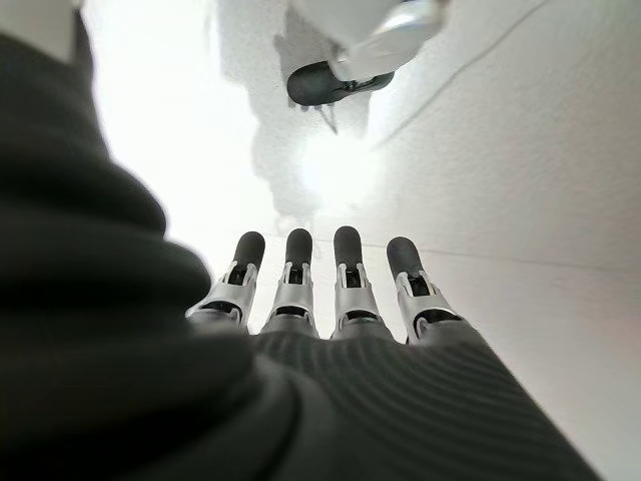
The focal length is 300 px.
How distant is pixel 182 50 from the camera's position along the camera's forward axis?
0.51 metres

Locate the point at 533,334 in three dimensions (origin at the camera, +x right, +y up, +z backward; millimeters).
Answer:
(477, -182, -592)

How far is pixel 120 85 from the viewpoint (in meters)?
0.53

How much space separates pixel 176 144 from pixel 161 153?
0.04 metres

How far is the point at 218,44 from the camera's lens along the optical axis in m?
0.50

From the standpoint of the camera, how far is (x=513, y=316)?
1.920 feet

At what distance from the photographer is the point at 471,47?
450 millimetres

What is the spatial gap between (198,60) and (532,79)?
1.752 feet

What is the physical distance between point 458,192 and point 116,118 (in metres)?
0.63

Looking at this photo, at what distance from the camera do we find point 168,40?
503 millimetres

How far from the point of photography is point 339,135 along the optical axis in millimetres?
521

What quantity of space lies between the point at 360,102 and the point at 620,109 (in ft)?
1.32

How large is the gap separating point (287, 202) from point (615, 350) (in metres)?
0.72

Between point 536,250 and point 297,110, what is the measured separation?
494mm

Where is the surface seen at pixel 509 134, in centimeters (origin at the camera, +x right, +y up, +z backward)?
(34.8, 17.6, -48.2)

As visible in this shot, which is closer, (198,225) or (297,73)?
(297,73)

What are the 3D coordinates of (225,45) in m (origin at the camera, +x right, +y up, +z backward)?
(-0.114, 0.329, -0.496)

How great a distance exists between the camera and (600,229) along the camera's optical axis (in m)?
0.51

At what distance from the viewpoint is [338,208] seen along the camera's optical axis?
0.56 m
